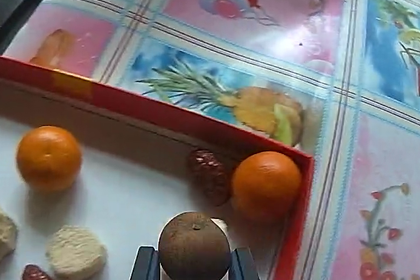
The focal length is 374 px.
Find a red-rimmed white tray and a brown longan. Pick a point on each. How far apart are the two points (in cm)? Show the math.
Red-rimmed white tray: pixel (100, 95), depth ≈ 19.4 cm
Brown longan: pixel (194, 249), depth ≈ 11.6 cm
Difference in the image plane ≈ 8.3 cm
Depth difference = 19.4 − 11.6 = 7.8 cm
Total distance = √(difference in the image plane² + depth difference²) = √(8.3² + 7.8²) = 11.4 cm
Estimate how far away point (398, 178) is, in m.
0.21
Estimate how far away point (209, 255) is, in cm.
11.6
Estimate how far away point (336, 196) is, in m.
0.20
